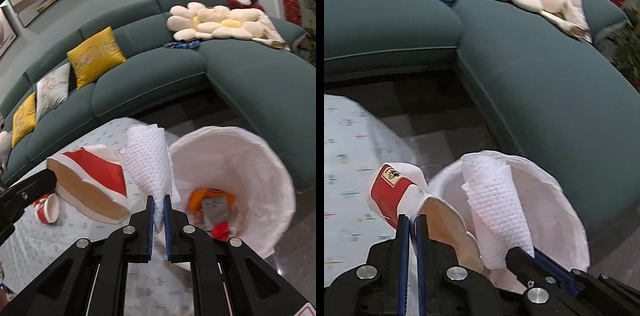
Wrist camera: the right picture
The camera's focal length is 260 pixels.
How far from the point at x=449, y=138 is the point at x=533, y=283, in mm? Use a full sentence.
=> The actual distance between the point at x=533, y=283 and the point at x=449, y=138 is close to 892 mm.
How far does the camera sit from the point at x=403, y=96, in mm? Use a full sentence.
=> Measured from the camera, the point at x=403, y=96 is 1055 mm away.
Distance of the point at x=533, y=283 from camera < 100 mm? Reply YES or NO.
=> NO
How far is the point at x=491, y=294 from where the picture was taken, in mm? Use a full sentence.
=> In this image, the depth of the point at x=491, y=294 is roughly 73 mm.
